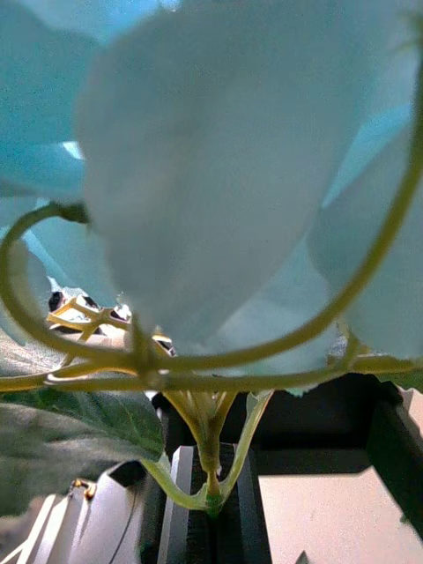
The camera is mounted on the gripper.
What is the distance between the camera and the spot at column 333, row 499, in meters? approximately 0.470 meters
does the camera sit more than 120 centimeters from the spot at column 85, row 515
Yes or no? yes
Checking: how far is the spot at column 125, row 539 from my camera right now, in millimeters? approximately 1983 millimeters
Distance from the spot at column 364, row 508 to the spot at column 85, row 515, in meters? approximately 2.790 meters
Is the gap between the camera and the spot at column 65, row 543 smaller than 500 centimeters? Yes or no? yes
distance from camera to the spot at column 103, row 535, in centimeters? approximately 218.6 centimeters
